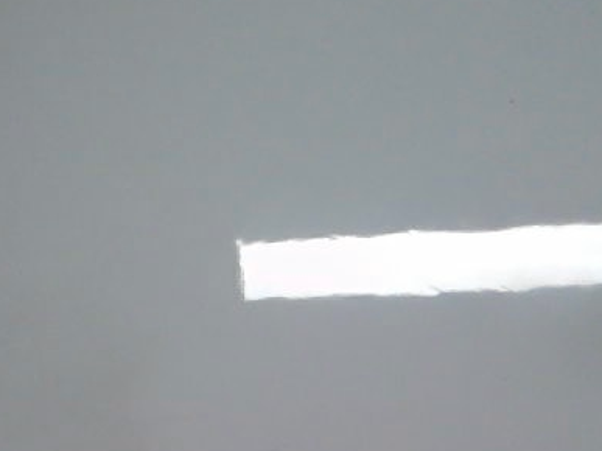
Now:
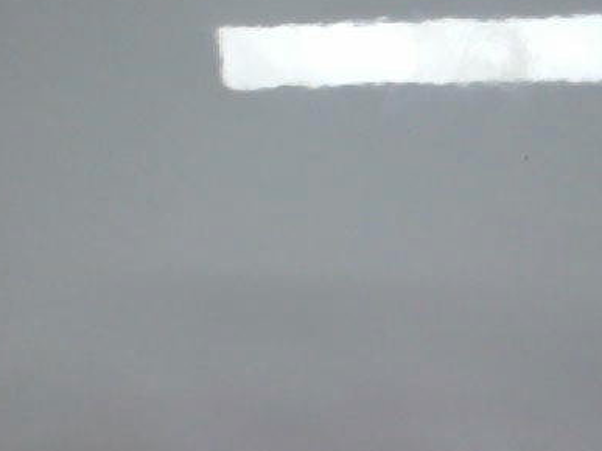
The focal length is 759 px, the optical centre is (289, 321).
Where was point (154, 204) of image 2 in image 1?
[165, 154]
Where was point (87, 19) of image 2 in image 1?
[113, 14]
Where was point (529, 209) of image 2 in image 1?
[526, 137]
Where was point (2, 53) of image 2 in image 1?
[34, 43]
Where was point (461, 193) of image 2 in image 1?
[459, 128]
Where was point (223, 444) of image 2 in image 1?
[227, 367]
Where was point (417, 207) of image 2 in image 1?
[417, 142]
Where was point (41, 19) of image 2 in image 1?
[71, 16]
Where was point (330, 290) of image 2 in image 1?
[336, 217]
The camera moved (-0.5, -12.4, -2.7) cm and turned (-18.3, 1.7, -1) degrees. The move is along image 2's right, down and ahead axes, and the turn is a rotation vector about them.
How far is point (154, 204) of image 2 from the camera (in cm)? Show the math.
Match in image 1: (165, 154)
Lens distortion: small
Corrected for the turn = (165, 154) rotated by (18.3, -1.7, 1) degrees = (129, -135)
Shift in y = -135 - 204 = -339 px
Pixels from centre = -135 - 321 = -456 px
Depth = (focal length · move down - pixels from centre · move ahead) / shift = (759 · (-12.4) - (-456) · (-2.7)) / (-339) = (-9411.6 - 1231.2) / (-339) = -10642.8 / (-339) = 31.4 cm
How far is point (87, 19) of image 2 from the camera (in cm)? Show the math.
Match in image 1: (113, 14)
Lens distortion: small
Corrected for the turn = (113, 14) rotated by (18.3, -1.7, 1) degrees = (57, -332)
Shift in y = -332 - 19 = -351 px
Pixels from centre = -332 - 321 = -653 px
Depth = (focal length · move down - pixels from centre · move ahead) / shift = (759 · (-12.4) - (-653) · (-2.7)) / (-351) = (-9411.6 - 1763.1) / (-351) = -11174.7 / (-351) = 31.8 cm
